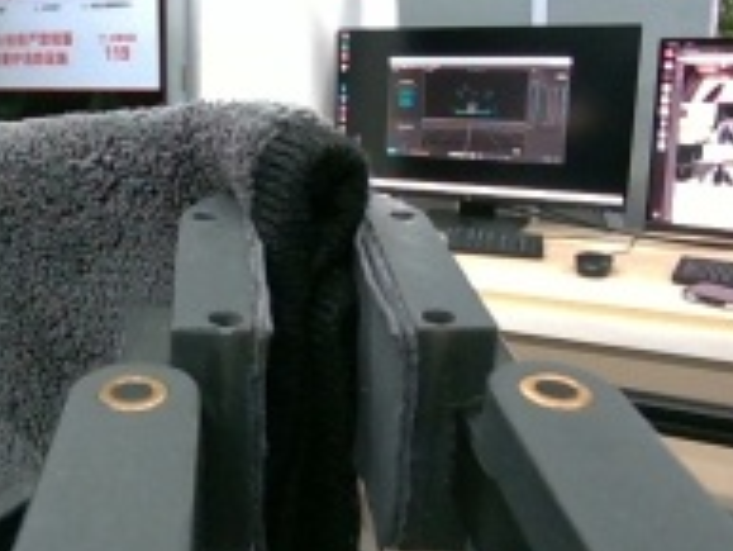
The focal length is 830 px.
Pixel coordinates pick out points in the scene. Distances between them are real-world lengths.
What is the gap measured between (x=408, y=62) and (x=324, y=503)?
174.6 centimetres

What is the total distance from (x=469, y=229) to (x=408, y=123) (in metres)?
0.269

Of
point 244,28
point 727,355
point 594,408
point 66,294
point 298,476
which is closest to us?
point 594,408

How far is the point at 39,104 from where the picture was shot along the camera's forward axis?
5.092ft

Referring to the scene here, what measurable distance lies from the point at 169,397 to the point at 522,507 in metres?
0.029

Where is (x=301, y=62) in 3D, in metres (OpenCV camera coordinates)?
(-0.137, -0.445, 1.704)

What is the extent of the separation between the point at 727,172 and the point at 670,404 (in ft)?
2.327

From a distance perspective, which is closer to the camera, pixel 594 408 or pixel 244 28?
pixel 594 408

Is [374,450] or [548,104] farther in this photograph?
[548,104]

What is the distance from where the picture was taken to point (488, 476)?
0.077m

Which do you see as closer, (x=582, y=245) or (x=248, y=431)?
(x=248, y=431)

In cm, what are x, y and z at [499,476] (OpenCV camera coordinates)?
(1.0, 1.6, 7.1)

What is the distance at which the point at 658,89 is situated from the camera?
63.29 inches

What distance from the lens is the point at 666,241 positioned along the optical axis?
5.682 feet

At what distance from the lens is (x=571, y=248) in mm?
1651

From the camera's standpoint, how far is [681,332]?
129.8 centimetres

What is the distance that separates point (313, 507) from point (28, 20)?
1.649 m

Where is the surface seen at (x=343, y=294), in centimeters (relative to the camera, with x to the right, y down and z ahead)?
(-0.3, 0.2, 9.4)

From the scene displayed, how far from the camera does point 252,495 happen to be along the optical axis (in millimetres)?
80

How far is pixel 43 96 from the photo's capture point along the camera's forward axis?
154.5 cm

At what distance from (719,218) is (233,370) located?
1680 millimetres

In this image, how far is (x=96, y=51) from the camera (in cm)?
148.2

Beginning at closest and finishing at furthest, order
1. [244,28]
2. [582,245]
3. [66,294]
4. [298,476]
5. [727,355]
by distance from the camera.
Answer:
[298,476], [66,294], [727,355], [244,28], [582,245]
